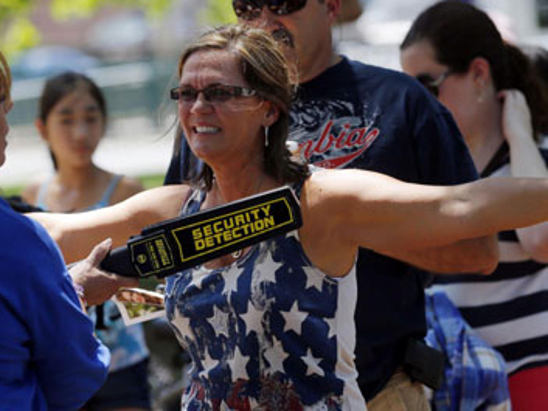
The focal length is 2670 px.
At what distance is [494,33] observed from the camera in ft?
27.6

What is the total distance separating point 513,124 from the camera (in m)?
8.26

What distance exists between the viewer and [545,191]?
5481 millimetres

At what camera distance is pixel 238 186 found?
20.2 ft

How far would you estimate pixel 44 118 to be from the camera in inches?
468

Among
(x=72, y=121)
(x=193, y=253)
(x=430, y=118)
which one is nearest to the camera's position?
(x=193, y=253)

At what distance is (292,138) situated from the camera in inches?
285

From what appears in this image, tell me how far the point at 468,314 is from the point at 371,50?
34.0 m

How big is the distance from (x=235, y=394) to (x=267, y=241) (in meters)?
0.35

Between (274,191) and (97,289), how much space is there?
0.51m

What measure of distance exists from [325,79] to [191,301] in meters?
1.71

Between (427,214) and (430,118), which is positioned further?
(430,118)

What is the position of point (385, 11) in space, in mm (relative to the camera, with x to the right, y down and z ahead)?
(2608, -4527, 62428)

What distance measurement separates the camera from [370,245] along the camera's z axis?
584cm

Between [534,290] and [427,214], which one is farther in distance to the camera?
[534,290]

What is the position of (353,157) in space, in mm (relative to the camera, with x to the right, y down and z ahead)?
(211, -128, 7136)

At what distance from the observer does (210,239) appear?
5569mm

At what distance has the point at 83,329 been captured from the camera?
5511mm

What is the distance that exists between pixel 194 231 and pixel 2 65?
566mm

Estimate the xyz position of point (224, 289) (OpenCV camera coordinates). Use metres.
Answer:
(-0.11, 0.18, 5.78)

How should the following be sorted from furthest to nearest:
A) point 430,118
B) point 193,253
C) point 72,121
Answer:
point 72,121
point 430,118
point 193,253

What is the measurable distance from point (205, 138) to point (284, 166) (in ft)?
0.63

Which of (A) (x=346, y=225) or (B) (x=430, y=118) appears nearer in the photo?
(A) (x=346, y=225)
